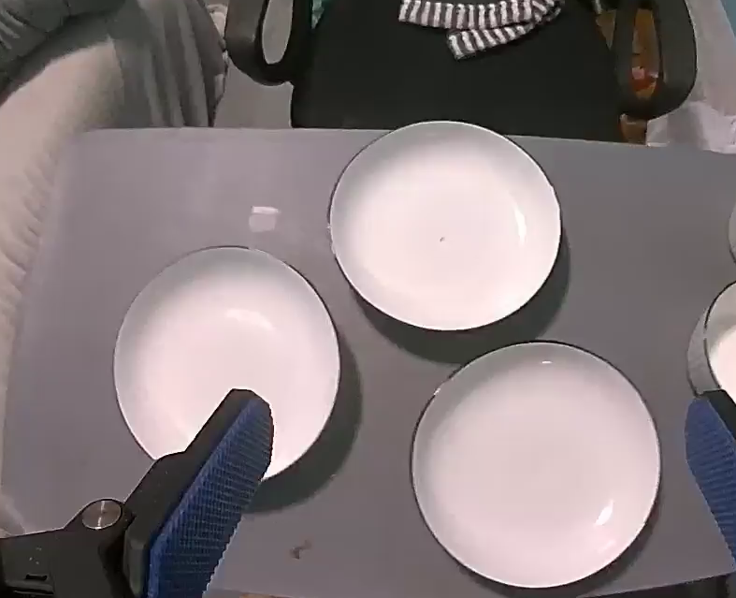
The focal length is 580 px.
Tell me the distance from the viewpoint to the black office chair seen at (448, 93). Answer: The depth is 72.1 cm.
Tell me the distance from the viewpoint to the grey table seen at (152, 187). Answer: The depth is 46.0 cm.
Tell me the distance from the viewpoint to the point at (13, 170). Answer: The depth is 76.0 cm.
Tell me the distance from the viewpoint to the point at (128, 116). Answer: The depth is 94.0 cm.
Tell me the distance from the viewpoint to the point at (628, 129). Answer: The depth is 86.8 cm.
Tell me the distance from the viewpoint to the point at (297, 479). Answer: The depth is 38.7 cm.
